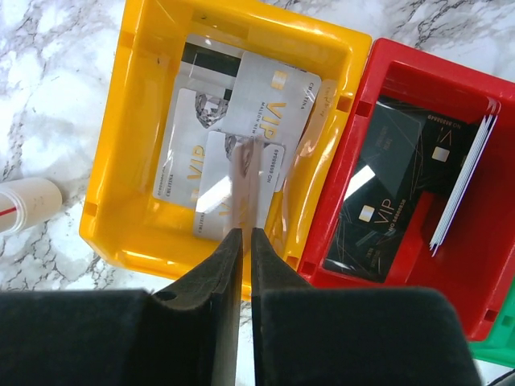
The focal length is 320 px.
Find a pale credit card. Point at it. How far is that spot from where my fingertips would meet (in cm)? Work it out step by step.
Where the fingertips would meet: pixel (246, 236), depth: about 14.9 cm
Pale credit card: pixel (274, 94), depth: about 21.2 cm
Forward = object depth - fingertip depth = 21.2 - 14.9 = 6.3 cm
Right of the fingertips: about 1.6 cm
Down from the fingertips: about -8.7 cm
Total distance = sqrt(forward^2 + right^2 + down^2) = sqrt(6.3^2 + 1.6^2 + (-8.7)^2) = 10.9 cm
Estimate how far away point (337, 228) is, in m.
0.24
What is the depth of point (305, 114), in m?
0.21
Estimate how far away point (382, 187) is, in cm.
22.7
